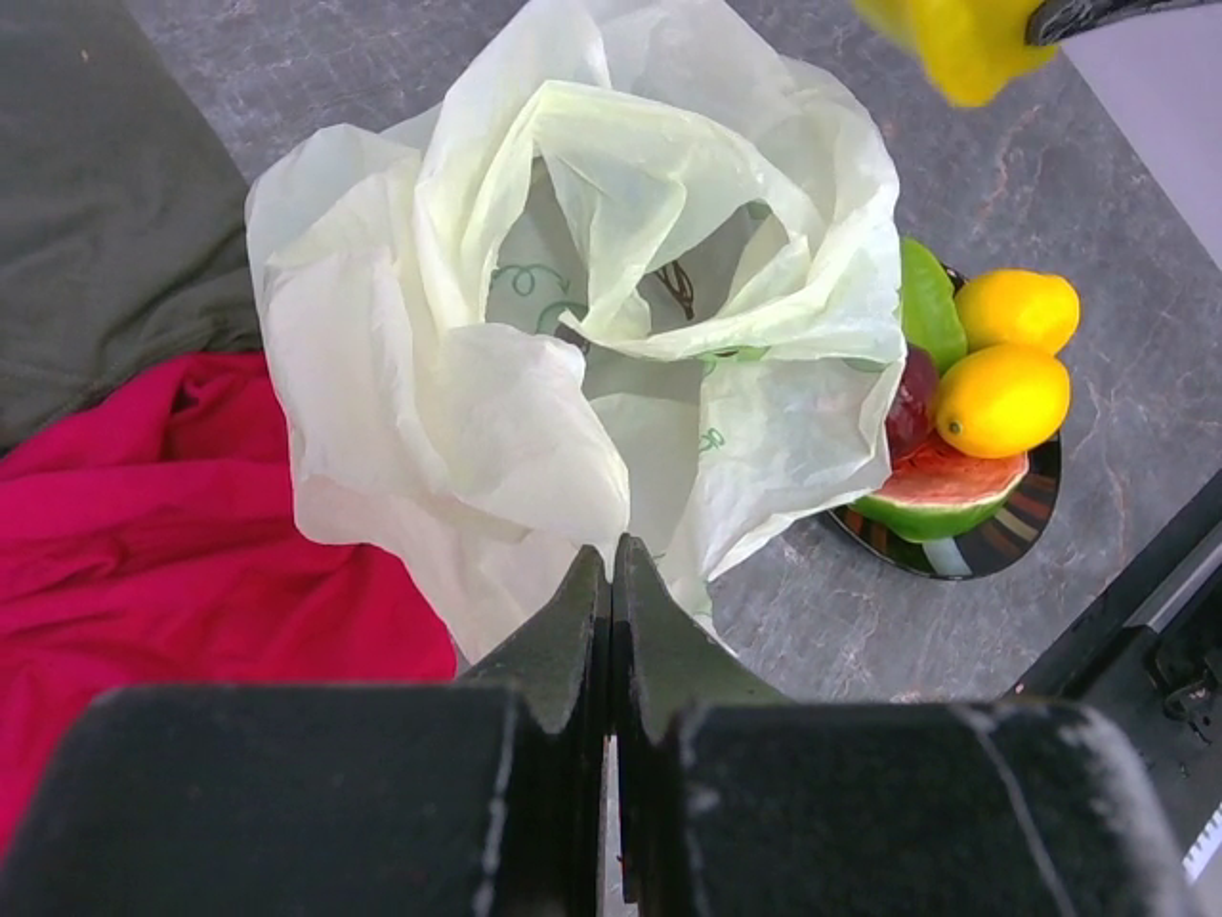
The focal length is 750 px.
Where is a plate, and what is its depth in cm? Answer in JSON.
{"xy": [999, 543], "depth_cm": 46.7}
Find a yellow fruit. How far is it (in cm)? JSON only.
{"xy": [1003, 400], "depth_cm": 41.4}
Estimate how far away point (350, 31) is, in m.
0.444
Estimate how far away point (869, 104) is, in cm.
58.1
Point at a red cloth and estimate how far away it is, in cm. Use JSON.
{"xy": [159, 564], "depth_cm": 30.5}
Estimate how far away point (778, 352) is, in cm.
32.1
